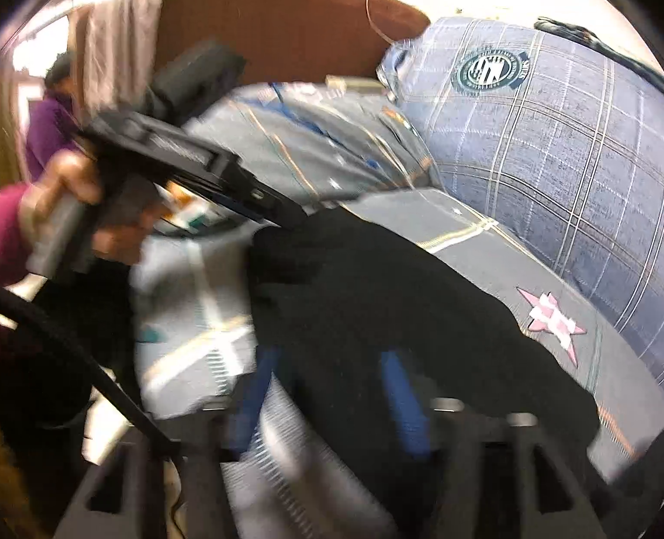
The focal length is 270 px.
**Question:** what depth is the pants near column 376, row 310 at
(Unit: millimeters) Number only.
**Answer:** 174

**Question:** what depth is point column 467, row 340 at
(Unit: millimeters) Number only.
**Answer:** 151

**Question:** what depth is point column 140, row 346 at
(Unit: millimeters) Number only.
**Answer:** 169

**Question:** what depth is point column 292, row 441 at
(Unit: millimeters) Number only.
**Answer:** 127

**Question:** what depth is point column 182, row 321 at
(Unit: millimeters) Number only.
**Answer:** 191

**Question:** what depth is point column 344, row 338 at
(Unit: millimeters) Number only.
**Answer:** 161

